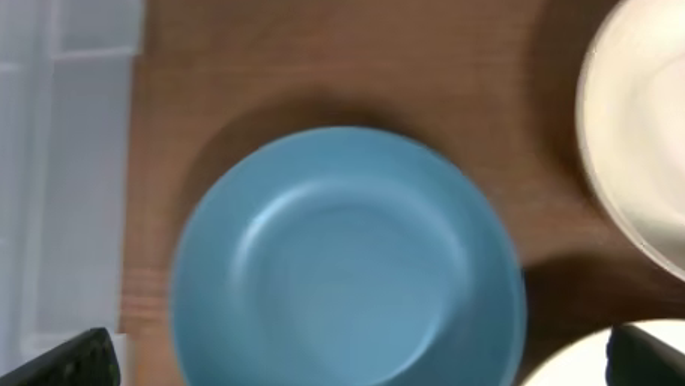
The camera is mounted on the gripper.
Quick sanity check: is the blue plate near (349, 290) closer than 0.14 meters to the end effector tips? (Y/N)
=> N
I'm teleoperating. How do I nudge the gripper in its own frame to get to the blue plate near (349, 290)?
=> 0.002 meters left, then 0.131 meters down, then 0.190 meters forward
